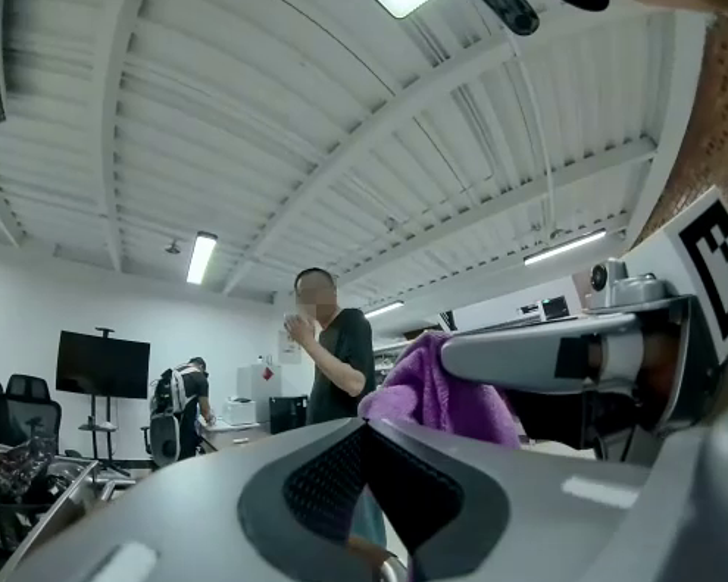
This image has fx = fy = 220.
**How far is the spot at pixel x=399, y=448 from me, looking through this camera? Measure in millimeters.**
74 millimeters.

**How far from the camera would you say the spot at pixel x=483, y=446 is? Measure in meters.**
0.064 meters.

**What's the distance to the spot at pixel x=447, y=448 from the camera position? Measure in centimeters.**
6.6 centimeters.

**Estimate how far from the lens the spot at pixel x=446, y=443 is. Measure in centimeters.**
7.0 centimeters.

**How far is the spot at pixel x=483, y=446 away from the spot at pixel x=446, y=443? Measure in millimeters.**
14 millimeters.

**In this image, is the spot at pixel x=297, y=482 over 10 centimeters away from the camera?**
No.

